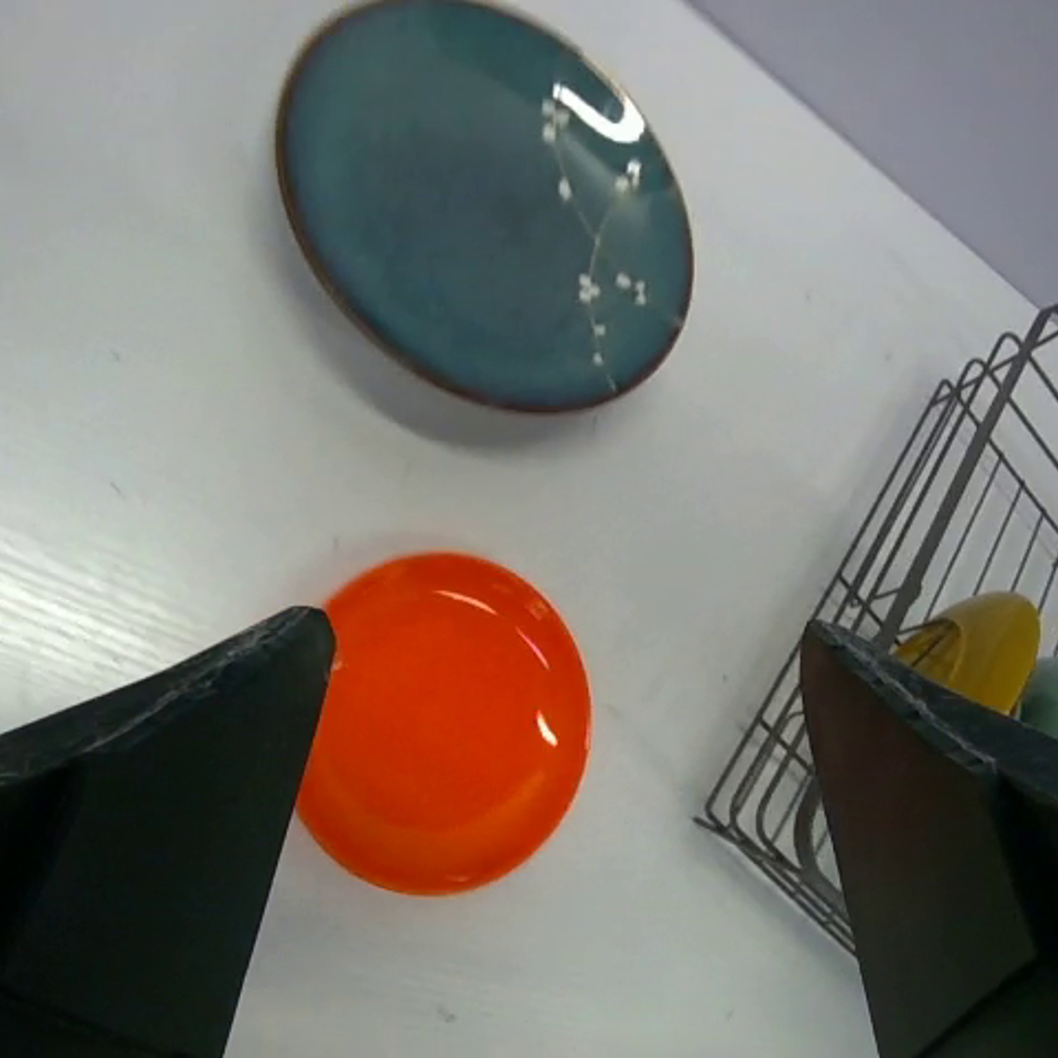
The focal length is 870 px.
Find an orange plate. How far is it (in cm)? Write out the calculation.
Location: (450, 748)
Edge pixels: (425, 893), (475, 558)
Size in the image = sqrt((475 - 425)**2 + (893 - 558)**2) = 339 px
Physical size ~ 15.1 cm
Distance = focal length * physical size / size in the image = 870 * 15.1 / 339 = 38.8 cm
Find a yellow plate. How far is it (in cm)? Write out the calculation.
Location: (975, 649)
Edge pixels: (936, 617), (1033, 665)
Size in the image = sqrt((1033 - 936)**2 + (665 - 617)**2) = 108 px
Physical size ~ 5.6 cm
Distance = focal length * physical size / size in the image = 870 * 5.6 / 108 = 45.1 cm
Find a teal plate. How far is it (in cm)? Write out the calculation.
Location: (486, 199)
Edge pixels: (307, 47), (662, 361)
Size in the image = sqrt((662 - 307)**2 + (361 - 47)**2) = 474 px
Physical size ~ 21.0 cm
Distance = focal length * physical size / size in the image = 870 * 21.0 / 474 = 38.5 cm
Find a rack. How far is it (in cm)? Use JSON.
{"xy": [1003, 494], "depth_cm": 65.6}
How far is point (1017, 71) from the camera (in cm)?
55.2
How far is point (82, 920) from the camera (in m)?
0.081
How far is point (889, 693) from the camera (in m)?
0.106
